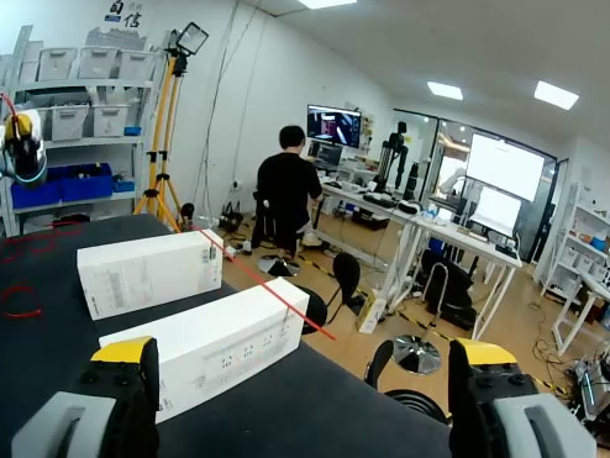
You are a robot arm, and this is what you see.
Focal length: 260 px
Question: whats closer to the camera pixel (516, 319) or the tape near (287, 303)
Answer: Of pixel (516, 319) and the tape near (287, 303), nearest the camera position is the tape near (287, 303).

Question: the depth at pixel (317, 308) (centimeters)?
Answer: The range from the camera to pixel (317, 308) is 111.3 centimeters.

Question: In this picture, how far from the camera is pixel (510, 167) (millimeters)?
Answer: Pixel (510, 167) lies at roughly 1425 millimeters from the camera.

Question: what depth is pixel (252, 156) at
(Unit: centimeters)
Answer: The depth of pixel (252, 156) is 309.0 centimeters.

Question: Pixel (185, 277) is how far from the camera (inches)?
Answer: In camera coordinates, pixel (185, 277) has a depth of 17.4 inches.

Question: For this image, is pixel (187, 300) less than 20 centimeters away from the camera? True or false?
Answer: false

